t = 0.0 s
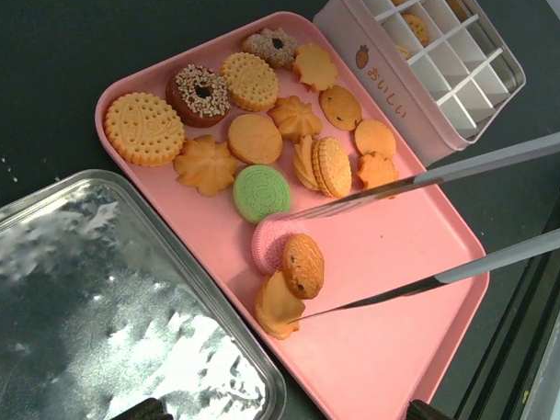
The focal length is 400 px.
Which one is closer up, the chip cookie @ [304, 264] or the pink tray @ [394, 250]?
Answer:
chip cookie
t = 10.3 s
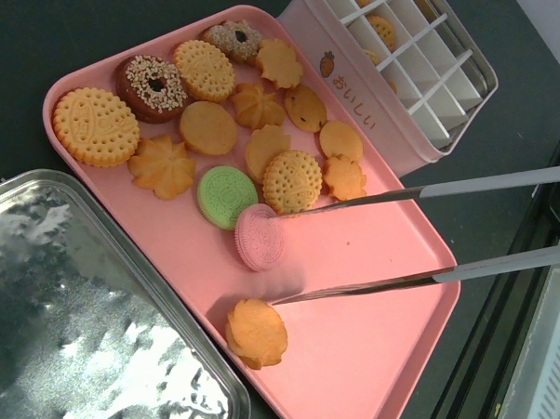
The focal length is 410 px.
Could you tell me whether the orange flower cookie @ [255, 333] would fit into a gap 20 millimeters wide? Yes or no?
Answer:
No.
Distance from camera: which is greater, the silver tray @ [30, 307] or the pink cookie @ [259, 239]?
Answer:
pink cookie
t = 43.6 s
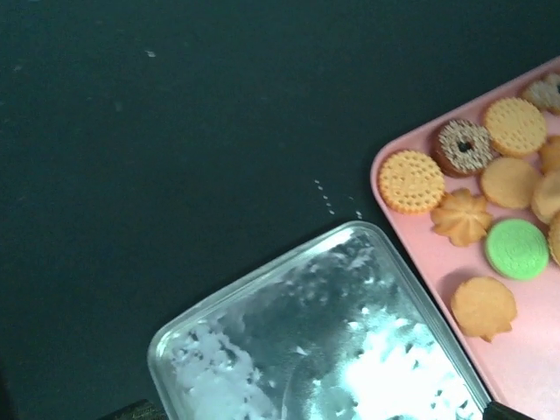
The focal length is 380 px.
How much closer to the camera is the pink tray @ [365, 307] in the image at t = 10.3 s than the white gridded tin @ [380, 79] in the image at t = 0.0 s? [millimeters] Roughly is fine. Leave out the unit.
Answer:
47
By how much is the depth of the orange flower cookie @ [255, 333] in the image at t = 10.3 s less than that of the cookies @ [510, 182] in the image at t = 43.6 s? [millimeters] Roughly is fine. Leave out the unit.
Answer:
45
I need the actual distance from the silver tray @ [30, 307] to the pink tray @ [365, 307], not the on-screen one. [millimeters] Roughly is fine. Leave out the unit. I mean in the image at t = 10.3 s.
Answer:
224
